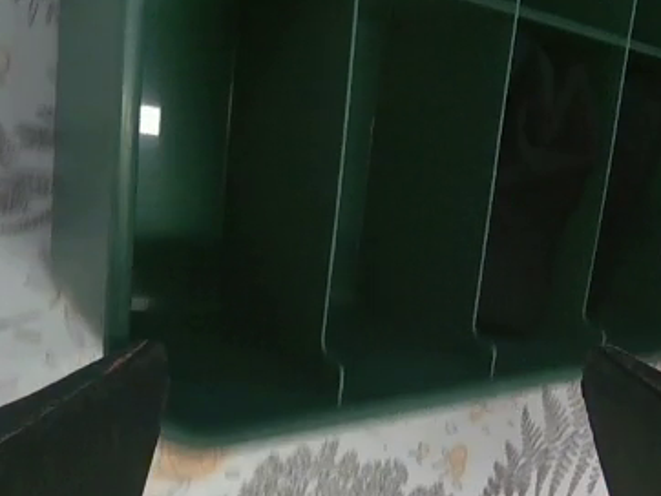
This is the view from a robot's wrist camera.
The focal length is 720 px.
[request] Camera distance of the point at [6, 256] (mm)? Reply in plain English.
[reply] The point at [6, 256] sits about 213 mm away.
[request] Check: the point at [121, 132] nearer than 300 mm to camera? (Y/N)
[reply] Y
[request] I want to know how far the point at [393, 349] is from the camera. Give it in mm. Reply in plain English.
[reply] Estimated at 232 mm.
[request] I'm wondering how far the point at [92, 400] is from the point at [6, 256]. Give it in mm. Reply in plain English.
[reply] About 114 mm, straight-line.
[request] Is the camera more than 140 mm away from the point at [371, 86]? (Y/N)
[reply] Y
[request] Now find how far the point at [371, 86] is from the point at [121, 132]. Give it in mm. Reply in plain English.
[reply] 138 mm
[request] Checking: how far is the point at [92, 400] from my camera right now (mm)? Reply in plain English.
[reply] 115 mm or so.
